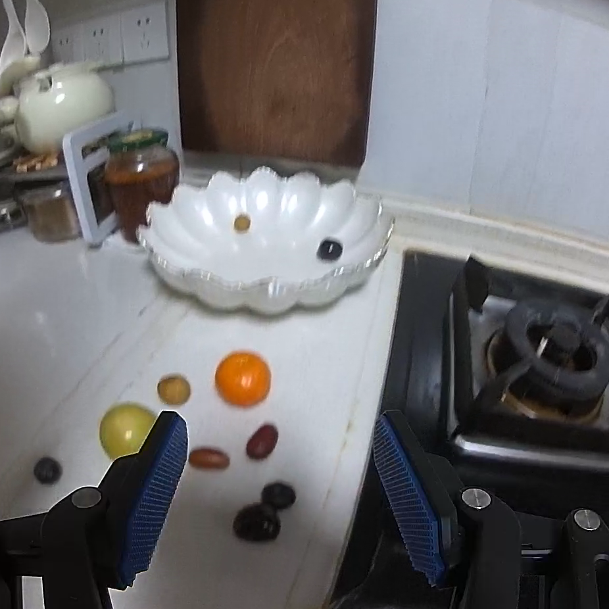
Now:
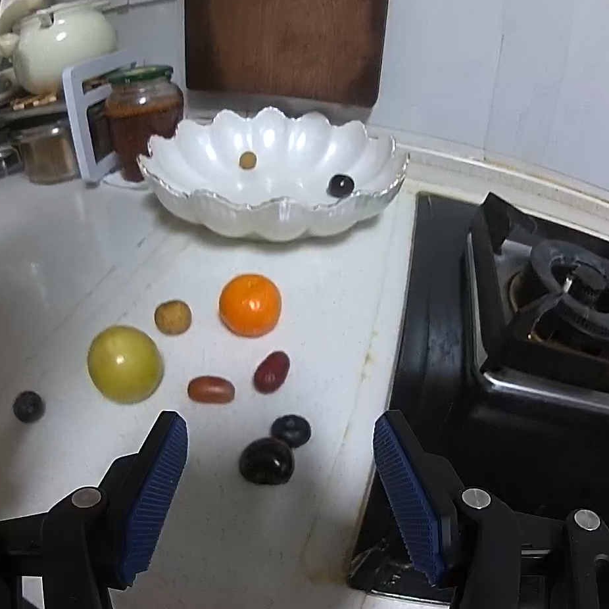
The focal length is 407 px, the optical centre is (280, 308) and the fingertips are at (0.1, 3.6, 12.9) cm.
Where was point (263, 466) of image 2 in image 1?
[254, 527]
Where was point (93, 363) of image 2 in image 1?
[104, 435]
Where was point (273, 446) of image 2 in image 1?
[262, 511]
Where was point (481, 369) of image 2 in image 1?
[452, 435]
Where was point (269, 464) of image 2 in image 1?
[258, 526]
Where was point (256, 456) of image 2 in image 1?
[248, 519]
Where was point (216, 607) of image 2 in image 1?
out of view
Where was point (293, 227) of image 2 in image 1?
[283, 301]
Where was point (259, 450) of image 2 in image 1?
[250, 514]
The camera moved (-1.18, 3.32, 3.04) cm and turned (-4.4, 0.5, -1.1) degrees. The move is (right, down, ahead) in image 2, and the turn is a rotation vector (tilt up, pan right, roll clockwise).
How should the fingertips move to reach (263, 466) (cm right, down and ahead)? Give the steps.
In image 1: (254, 527)
Lens distortion: too large to triangulate
Depth ≈ 19.8 cm
Right of the camera ≈ -0.8 cm
Down from the camera ≈ 8.1 cm
From the fingertips = (right, down, depth) − fingertips = (-0.8, 8.1, 19.8) − (0.1, 3.6, 12.9) = (-0.9, 4.5, 6.9) cm
If I closed now, would that point be between the fingertips? no
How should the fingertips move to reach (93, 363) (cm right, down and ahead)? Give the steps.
In image 1: (104, 435)
Lens distortion: too large to triangulate
Depth ≈ 22.8 cm
Right of the camera ≈ -11.4 cm
Down from the camera ≈ 3.3 cm
From the fingertips = (right, down, depth) − fingertips = (-11.4, 3.3, 22.8) − (0.1, 3.6, 12.9) = (-11.5, -0.3, 9.9) cm
If I closed now, would that point be between the fingertips? no
